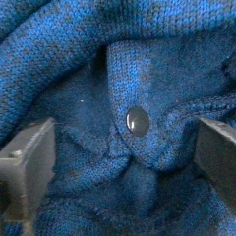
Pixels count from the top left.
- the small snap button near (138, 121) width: 0.01 metres
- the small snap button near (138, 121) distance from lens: 0.10 metres
